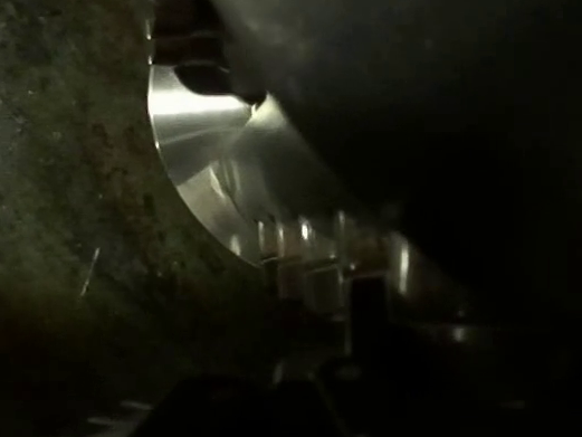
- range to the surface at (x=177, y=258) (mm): 432
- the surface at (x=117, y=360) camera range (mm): 427
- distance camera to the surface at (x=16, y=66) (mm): 425
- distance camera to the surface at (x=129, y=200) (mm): 430
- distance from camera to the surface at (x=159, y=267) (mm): 431
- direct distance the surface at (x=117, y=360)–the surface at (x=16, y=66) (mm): 157
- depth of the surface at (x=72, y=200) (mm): 426
